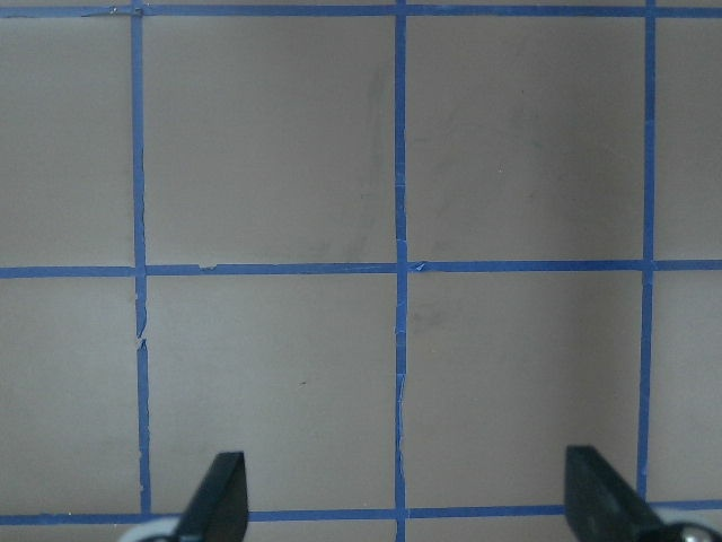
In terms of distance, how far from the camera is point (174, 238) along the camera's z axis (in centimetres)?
48.4

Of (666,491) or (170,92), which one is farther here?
(666,491)

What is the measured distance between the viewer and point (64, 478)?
493 millimetres

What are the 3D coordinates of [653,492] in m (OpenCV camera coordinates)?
(0.284, 0.215, 0.509)

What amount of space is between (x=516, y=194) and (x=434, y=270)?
0.341ft

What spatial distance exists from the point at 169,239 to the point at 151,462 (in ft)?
0.692

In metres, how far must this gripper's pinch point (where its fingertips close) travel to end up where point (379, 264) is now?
0.337

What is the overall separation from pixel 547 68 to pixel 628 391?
1.036 ft

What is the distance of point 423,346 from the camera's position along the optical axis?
49.6 centimetres

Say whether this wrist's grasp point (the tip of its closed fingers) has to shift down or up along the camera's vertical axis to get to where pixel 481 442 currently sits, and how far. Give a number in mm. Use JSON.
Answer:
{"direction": "down", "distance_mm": 104}

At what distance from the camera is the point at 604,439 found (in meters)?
0.505

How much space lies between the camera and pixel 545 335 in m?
0.499

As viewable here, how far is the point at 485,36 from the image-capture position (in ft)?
1.583

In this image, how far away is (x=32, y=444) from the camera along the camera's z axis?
49.0 cm

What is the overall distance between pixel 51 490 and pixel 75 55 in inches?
15.94

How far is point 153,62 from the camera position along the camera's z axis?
1.561ft

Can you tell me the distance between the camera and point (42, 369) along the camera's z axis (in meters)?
0.487

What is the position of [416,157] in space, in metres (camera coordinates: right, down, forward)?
(0.050, -0.107, 0.487)

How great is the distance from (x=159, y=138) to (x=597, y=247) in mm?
420

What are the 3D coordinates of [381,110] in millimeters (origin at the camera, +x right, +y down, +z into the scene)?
(18, -150, 484)

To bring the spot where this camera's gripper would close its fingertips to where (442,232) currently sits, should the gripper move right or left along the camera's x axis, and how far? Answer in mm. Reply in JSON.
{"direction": "right", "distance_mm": 63}

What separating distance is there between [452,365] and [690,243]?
0.255 metres

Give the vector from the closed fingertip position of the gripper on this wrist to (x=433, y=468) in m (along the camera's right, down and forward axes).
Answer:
(0.056, 0.129, 0.342)
